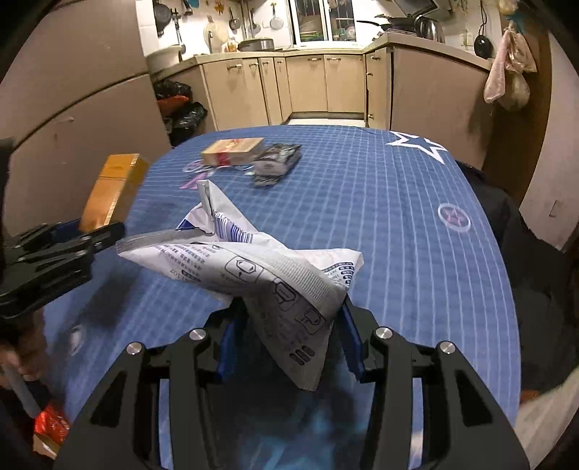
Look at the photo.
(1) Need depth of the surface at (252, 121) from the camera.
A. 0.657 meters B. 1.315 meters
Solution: B
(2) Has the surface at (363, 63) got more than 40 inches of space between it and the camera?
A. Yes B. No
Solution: A
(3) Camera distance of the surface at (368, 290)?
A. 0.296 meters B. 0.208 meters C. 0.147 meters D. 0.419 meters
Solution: C
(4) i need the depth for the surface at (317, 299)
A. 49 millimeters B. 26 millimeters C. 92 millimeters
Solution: C
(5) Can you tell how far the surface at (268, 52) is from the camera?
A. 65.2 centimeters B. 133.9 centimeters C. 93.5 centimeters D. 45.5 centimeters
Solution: B
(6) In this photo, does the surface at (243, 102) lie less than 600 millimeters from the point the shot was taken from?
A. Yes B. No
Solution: B
